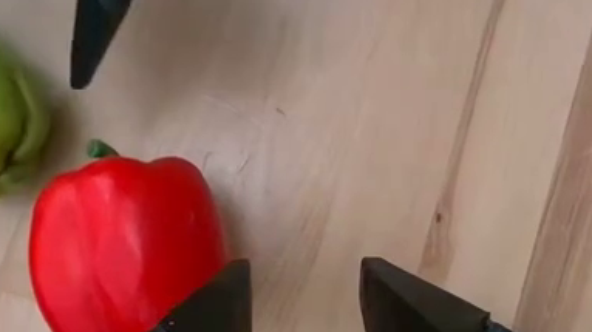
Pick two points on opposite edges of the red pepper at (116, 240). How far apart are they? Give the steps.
True span ≈ 7.5 cm
Endpoints: (40, 306), (199, 170)
Span in pixels = sqrt((199 - 40)^2 + (306 - 170)^2) = 209 px
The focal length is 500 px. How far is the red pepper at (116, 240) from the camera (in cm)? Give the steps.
Depth = focal length * true span / span in pixels = 500 * 7.5 / 209 = 17.9 cm
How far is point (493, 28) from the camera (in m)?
0.24
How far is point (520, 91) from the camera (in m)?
0.23
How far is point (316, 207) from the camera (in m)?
0.24
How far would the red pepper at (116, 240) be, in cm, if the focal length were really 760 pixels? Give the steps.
Depth = focal length * true span / span in pixels = 760 * 7.5 / 209 = 27.3 cm
